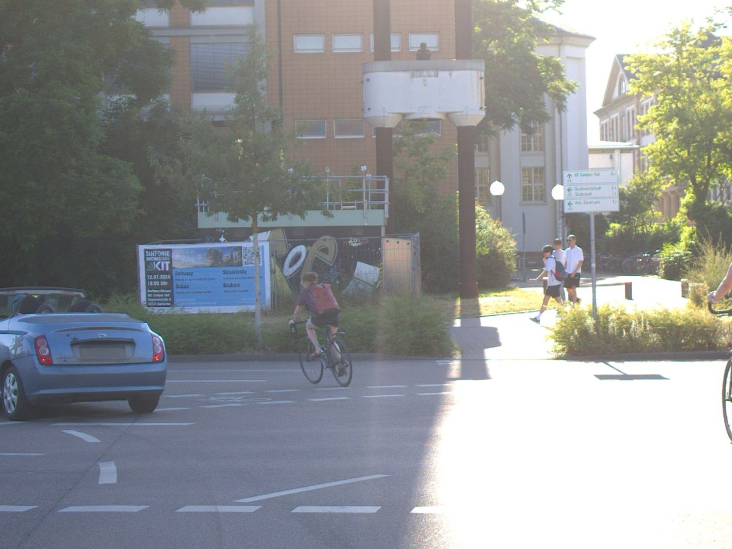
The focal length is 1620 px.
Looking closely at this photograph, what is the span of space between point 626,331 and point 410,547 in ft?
69.2

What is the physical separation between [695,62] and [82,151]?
1316 inches

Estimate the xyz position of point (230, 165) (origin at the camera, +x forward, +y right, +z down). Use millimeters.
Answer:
(31413, -2637, -2103)

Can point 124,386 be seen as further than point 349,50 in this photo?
No

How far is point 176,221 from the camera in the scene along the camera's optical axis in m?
48.7

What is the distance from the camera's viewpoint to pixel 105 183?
1678 inches

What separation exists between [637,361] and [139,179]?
2002 cm

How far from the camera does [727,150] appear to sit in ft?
220

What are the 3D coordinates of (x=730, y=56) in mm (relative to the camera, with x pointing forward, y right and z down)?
(59511, 13486, -8002)

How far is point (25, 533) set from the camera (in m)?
8.89

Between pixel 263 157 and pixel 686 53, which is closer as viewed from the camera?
pixel 263 157

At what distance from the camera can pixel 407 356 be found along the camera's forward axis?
96.6ft

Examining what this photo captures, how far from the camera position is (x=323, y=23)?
68.4 m

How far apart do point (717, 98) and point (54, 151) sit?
31974 millimetres

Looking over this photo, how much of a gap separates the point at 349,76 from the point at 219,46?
5.64 m

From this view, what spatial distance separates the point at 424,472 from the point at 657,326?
1835 cm

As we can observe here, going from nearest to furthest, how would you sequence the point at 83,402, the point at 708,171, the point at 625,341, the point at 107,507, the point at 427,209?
the point at 107,507 → the point at 83,402 → the point at 625,341 → the point at 427,209 → the point at 708,171

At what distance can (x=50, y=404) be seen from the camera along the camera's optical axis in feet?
54.1

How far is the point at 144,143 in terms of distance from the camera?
51.4 m

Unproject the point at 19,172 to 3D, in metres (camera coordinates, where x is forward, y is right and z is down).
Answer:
(42.14, -9.03, -2.64)

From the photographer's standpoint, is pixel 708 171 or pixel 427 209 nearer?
pixel 427 209

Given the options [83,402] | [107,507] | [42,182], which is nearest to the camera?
[107,507]

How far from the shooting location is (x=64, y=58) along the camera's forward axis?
42.3 m
